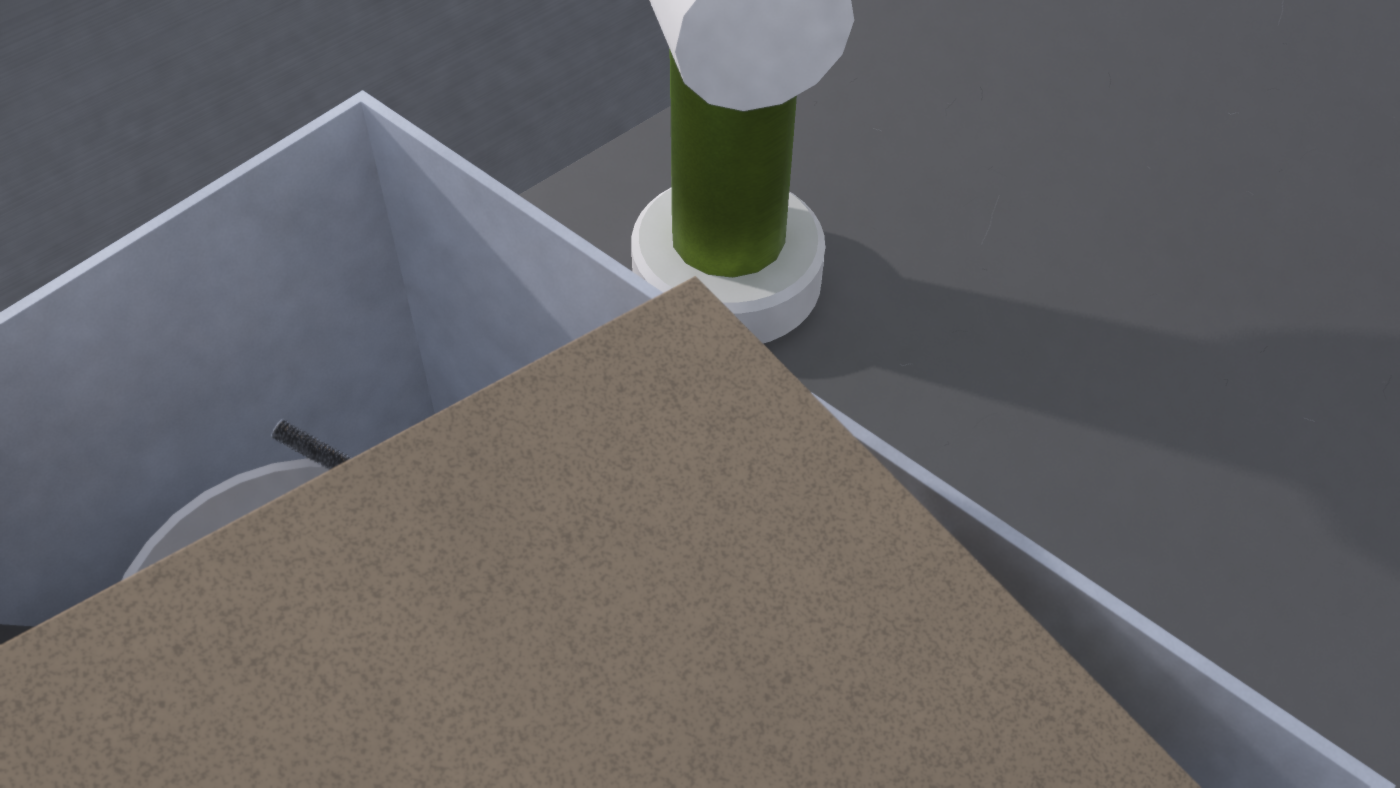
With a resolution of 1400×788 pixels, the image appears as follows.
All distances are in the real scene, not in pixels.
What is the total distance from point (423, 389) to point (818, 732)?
0.36 meters

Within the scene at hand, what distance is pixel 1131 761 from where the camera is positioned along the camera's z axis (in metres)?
0.34

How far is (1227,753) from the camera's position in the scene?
14.84 inches

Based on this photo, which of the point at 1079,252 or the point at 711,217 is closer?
the point at 711,217

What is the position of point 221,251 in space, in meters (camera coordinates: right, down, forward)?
(-0.171, -0.051, 0.491)

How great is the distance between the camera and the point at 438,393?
63.1 cm

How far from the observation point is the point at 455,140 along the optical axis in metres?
1.20

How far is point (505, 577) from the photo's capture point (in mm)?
322

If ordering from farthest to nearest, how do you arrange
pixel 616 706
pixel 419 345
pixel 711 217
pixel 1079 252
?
pixel 1079 252 → pixel 711 217 → pixel 419 345 → pixel 616 706

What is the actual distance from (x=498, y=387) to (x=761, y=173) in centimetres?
32.6

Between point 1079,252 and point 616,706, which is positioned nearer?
point 616,706

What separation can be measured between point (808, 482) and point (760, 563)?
0.099 feet

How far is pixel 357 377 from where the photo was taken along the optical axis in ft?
1.94

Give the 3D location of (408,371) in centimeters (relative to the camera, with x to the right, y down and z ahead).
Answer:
(-13.1, -1.0, 61.6)

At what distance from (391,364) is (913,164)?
35.3 cm

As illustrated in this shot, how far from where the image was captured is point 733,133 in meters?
0.63

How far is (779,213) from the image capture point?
68.5 centimetres

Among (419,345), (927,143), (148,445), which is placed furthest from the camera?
(927,143)

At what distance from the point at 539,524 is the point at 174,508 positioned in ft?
0.90

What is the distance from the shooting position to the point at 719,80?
1.918 ft

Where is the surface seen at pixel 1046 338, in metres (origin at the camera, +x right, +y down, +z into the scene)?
(0.183, -0.029, 0.725)

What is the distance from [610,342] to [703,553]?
67 millimetres
